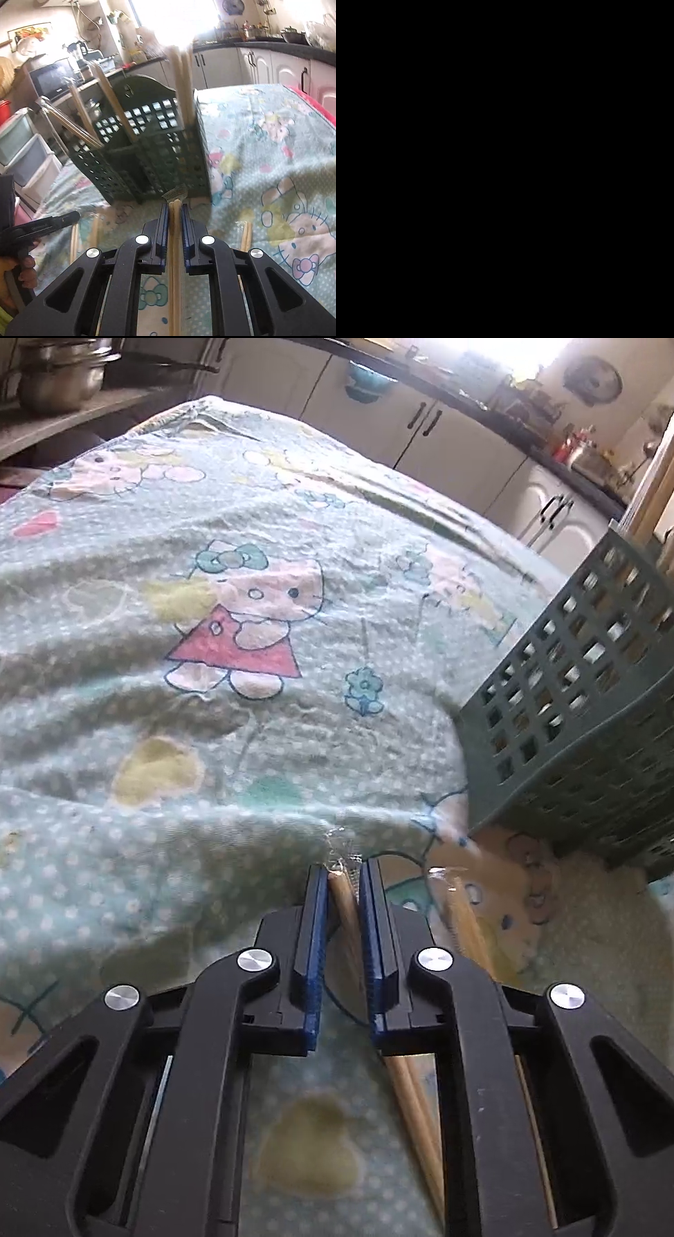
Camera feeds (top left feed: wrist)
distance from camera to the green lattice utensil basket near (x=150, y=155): 17 centimetres
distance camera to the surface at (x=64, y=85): 83 centimetres
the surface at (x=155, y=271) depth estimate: 6 centimetres
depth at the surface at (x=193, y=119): 13 centimetres
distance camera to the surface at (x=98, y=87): 164 centimetres
